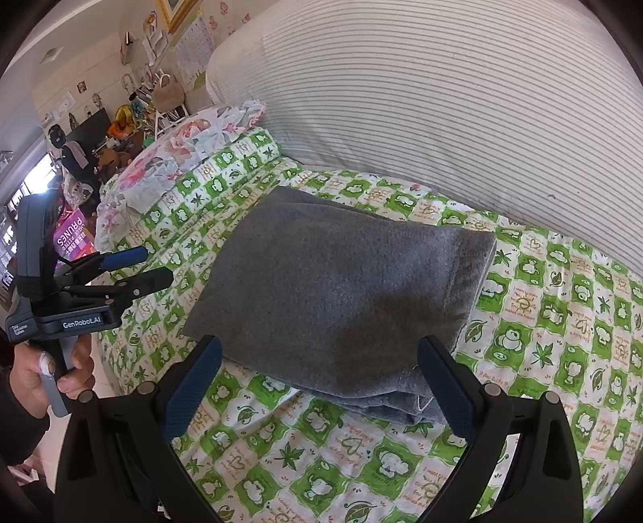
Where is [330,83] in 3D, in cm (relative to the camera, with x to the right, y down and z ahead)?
(1.9, -30.9, 33.9)

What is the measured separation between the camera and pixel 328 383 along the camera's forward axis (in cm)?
16.3

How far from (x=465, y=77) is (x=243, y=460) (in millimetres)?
488

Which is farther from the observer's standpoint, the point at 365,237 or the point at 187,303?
the point at 187,303

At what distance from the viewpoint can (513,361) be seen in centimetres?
14.6

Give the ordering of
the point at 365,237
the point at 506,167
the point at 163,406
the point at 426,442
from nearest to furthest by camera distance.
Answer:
1. the point at 163,406
2. the point at 426,442
3. the point at 365,237
4. the point at 506,167

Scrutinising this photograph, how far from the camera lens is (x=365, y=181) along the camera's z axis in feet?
1.161

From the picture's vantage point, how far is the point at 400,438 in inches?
5.74

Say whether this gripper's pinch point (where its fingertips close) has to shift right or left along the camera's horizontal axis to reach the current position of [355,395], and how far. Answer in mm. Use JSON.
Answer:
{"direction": "right", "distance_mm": 23}

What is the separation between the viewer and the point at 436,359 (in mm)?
92

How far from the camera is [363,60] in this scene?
0.897ft

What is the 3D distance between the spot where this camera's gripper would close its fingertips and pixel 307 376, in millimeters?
65

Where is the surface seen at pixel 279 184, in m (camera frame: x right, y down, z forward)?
(-0.067, -0.139, 0.406)

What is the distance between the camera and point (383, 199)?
31.9 cm

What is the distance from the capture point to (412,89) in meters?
0.267

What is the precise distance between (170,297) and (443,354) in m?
0.377

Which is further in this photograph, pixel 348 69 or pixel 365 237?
pixel 348 69

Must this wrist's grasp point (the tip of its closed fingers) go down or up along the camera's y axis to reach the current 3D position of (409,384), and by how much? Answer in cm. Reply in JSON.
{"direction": "down", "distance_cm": 3.5}

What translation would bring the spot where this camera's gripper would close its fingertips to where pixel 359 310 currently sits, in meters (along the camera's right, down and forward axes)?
(0.030, -0.002, 0.059)

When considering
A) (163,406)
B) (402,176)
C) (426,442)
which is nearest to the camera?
(163,406)

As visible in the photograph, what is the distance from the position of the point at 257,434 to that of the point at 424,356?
17.5 centimetres

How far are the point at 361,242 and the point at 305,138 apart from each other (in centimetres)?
36.9

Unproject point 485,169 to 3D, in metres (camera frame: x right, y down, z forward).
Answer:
(0.239, -0.138, 0.277)

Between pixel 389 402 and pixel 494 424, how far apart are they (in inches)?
4.23

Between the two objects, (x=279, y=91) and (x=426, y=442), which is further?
(x=279, y=91)

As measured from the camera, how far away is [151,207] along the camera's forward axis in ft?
1.240

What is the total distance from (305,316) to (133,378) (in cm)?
28.3
